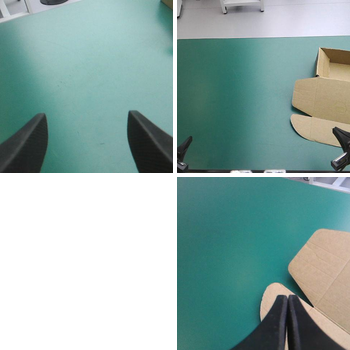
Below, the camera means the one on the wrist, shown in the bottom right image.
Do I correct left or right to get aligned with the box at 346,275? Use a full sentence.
Horizontally, the box at 346,275 is offset from the gripper to the right.
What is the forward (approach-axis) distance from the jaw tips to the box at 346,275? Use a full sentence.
The forward offset of the box at 346,275 from the gripper's fingertips along the approach axis is 8.0 in.
